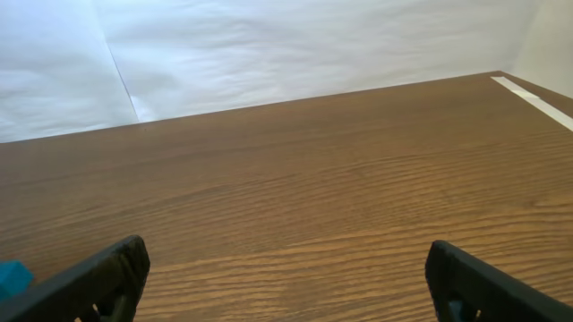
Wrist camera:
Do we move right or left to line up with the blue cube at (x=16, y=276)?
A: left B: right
A
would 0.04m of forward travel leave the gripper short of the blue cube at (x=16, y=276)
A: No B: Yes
B
